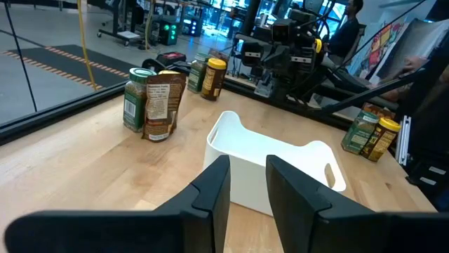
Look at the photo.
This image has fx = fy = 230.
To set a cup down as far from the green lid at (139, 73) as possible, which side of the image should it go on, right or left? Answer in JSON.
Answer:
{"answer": "right"}
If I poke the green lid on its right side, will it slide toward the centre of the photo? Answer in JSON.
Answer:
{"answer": "no"}
